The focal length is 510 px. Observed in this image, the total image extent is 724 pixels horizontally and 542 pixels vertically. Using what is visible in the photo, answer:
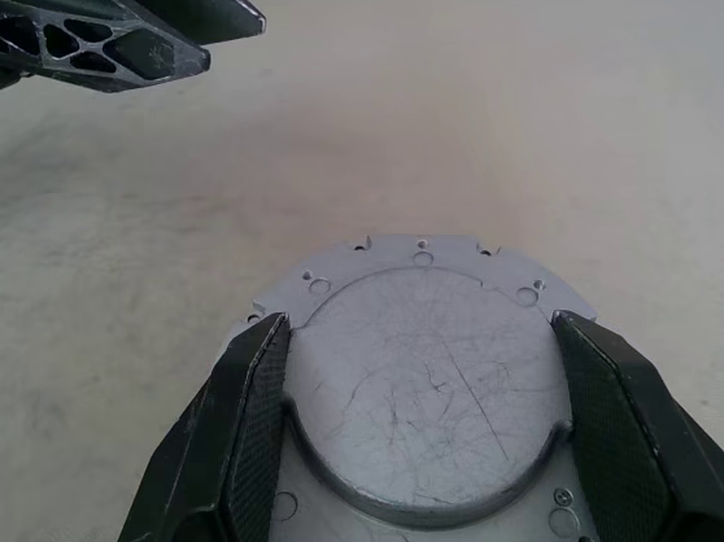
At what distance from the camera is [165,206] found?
218mm

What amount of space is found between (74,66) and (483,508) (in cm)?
14.0

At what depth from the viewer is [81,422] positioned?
14.5 centimetres

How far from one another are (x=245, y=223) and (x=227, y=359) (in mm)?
127

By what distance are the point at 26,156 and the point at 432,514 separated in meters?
0.280

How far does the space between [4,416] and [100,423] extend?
0.099 feet

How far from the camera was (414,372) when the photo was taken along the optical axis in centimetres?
9.8

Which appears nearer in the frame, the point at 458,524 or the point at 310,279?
the point at 458,524

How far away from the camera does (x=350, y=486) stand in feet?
0.273

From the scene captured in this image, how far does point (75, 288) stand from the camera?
7.31 inches

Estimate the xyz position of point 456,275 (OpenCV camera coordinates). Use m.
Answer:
(0.021, 0.001, 0.114)

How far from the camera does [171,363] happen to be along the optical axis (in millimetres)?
158

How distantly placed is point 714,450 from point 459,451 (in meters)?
0.037

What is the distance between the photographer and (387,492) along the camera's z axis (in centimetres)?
8.2

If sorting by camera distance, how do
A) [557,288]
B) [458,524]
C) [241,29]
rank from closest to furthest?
[458,524] < [557,288] < [241,29]

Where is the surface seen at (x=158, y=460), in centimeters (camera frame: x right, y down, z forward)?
(-2.7, 2.5, 6.8)

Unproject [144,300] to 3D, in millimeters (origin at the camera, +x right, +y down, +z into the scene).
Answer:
(-76, 10, 179)

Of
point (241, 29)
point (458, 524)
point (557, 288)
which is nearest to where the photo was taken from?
point (458, 524)

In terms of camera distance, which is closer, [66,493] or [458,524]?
[458,524]

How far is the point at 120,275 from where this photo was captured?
0.189 meters

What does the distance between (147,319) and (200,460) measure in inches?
4.61

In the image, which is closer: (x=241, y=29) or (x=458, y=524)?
(x=458, y=524)

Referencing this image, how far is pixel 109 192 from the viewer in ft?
0.756
